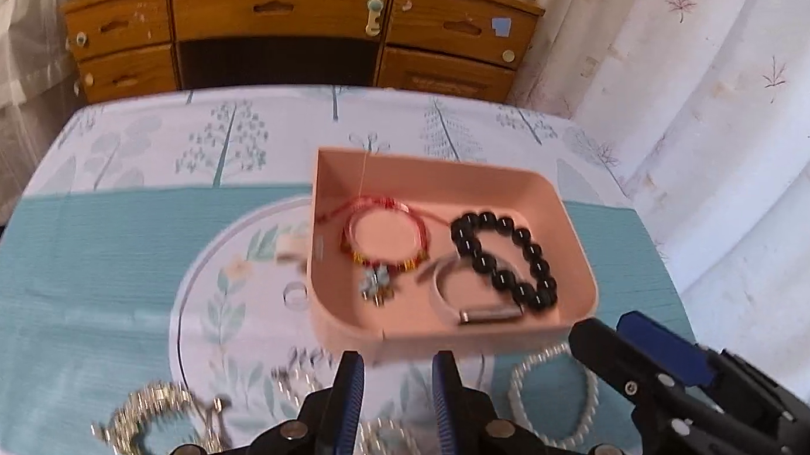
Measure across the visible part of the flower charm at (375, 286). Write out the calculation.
Physical span ≈ 2.5 cm
Edge pixels: (371, 267), (380, 305)
Apparent span = √((380 − 371)² + (305 − 267)²) = 39 px
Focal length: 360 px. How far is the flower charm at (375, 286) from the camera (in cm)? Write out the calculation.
Distance from the camera = focal length × physical span / apparent span = 360 × 2.5 / 39 = 23.1 cm
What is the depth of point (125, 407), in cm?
15.2
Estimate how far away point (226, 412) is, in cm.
17.1
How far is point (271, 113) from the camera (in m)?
0.320
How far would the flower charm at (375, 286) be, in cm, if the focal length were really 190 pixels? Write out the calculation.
Distance from the camera = focal length × physical span / apparent span = 190 × 2.5 / 39 = 12.2 cm
